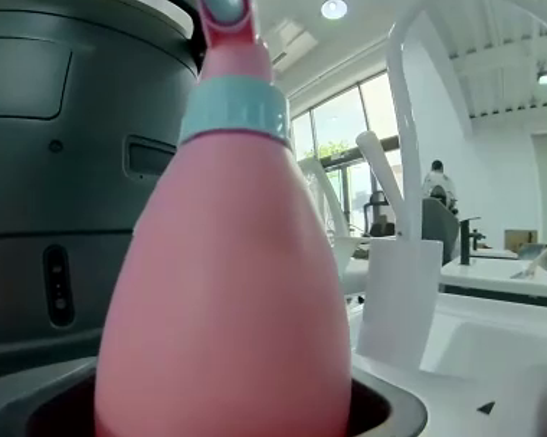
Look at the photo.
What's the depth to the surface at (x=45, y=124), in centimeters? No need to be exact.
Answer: Roughly 15 cm.
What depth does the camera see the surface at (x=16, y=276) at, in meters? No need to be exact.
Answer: Roughly 0.11 m.
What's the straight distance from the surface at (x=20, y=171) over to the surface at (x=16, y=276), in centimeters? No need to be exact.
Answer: Roughly 11 cm.
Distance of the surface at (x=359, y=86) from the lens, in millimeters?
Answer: Roughly 5009 mm.
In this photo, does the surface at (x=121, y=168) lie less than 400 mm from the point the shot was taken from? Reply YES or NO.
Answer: YES.
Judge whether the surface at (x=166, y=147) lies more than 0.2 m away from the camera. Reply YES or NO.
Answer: YES.
